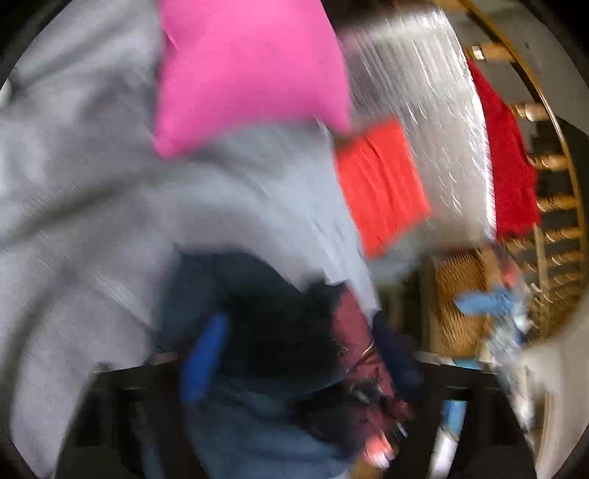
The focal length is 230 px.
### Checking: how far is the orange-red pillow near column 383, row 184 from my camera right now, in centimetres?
It's roughly 67.8 centimetres from the lens.

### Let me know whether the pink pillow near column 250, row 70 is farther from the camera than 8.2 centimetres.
yep

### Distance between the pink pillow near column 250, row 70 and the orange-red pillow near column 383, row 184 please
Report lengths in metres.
That's roughly 0.625 metres.

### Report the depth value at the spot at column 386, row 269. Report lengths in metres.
I'd estimate 1.169 metres.

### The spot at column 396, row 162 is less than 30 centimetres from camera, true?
nope

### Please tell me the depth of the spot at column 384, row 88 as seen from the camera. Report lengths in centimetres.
Its depth is about 56.6 centimetres.

